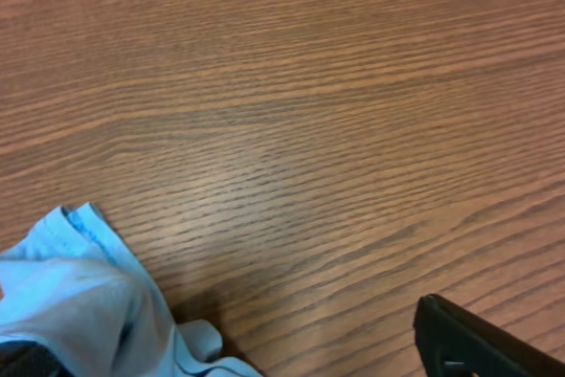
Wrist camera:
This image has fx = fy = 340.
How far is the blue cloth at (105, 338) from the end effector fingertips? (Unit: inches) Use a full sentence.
From the fingertips, the distance to the blue cloth at (105, 338) comes to 1.7 inches.
